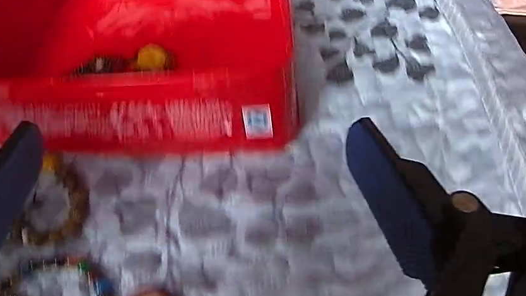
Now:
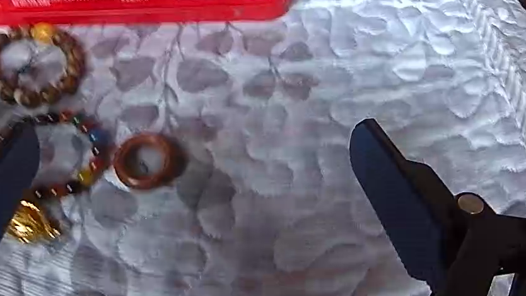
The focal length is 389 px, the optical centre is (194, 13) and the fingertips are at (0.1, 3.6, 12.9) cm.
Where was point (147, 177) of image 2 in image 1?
out of view
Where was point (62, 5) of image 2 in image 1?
[61, 140]
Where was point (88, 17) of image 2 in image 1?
[91, 147]
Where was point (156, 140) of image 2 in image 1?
out of view
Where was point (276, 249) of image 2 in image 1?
out of view
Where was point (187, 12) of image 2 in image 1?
[189, 147]
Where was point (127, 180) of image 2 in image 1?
out of view
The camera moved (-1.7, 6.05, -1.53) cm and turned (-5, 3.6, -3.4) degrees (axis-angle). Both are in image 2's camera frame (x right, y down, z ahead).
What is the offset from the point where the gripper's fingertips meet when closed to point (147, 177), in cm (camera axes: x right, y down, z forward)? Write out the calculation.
Same point in image 1: out of view, so can't triangulate
Depth ≈ 16.1 cm
Right of the camera ≈ -2.1 cm
Down from the camera ≈ 7.3 cm
Offset = (right, down, depth) - fingertips = (-2.1, 7.3, 16.1) - (0.1, 3.6, 12.9) = (-2.2, 3.7, 3.2) cm
Would closing now pinch that exact spot? no
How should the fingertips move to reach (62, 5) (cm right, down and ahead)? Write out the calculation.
Same point in image 1: (61, 140)
Lens distortion: too large to triangulate
Depth ≈ 24.7 cm
Right of the camera ≈ -8.8 cm
Down from the camera ≈ -0.5 cm
Offset = (right, down, depth) - fingertips = (-8.8, -0.5, 24.7) - (0.1, 3.6, 12.9) = (-8.9, -4.1, 11.8) cm
Would closing now pinch that exact spot? no
